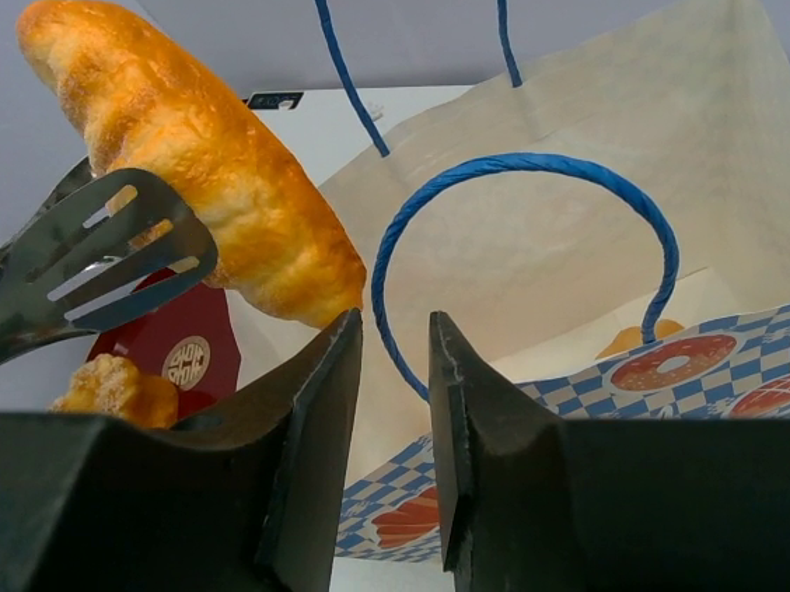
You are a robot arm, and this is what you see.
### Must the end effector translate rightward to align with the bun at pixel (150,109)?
No

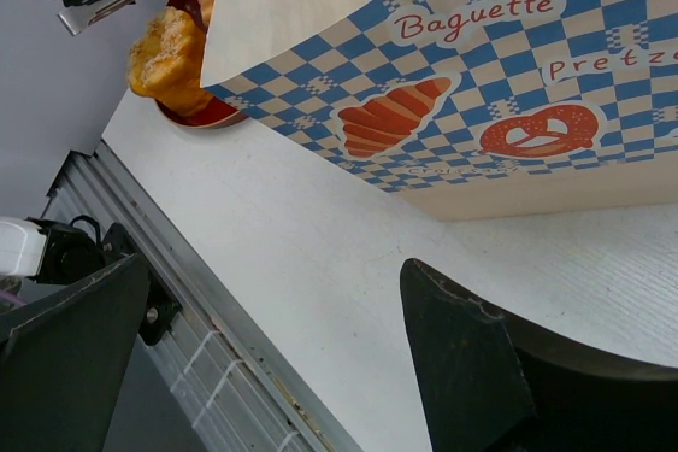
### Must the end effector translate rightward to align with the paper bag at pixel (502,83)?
Yes

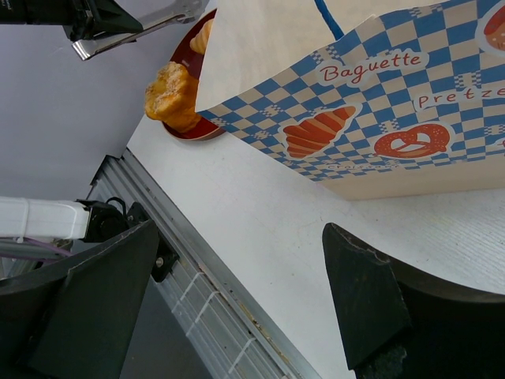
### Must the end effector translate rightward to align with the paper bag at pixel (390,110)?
Yes

